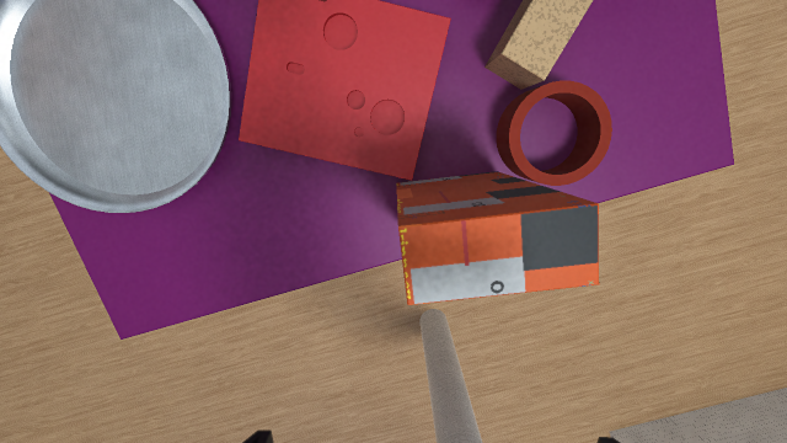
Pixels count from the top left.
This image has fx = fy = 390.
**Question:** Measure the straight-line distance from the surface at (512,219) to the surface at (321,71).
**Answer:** 9.7 inches

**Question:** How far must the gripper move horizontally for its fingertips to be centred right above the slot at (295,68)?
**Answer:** 7.6 inches

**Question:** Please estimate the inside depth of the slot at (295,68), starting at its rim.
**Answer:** 0.2 inches

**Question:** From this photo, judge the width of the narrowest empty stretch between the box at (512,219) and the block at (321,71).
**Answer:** 0.2 inches

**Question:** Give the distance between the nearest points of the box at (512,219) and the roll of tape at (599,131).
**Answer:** 0.4 inches

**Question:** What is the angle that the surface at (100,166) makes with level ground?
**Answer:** 0°

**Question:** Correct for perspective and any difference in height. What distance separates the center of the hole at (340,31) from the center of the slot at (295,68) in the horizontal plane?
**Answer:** 2.1 inches

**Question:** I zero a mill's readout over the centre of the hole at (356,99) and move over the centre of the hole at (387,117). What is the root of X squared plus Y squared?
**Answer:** 1.3 inches

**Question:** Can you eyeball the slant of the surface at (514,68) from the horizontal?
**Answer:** 89°

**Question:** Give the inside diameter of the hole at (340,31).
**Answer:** 1.3 inches

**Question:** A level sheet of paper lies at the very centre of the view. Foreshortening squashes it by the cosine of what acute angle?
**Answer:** 12°

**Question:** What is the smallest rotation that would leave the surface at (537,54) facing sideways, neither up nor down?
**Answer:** 90°

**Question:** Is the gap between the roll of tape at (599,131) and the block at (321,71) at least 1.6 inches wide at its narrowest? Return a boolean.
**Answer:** True

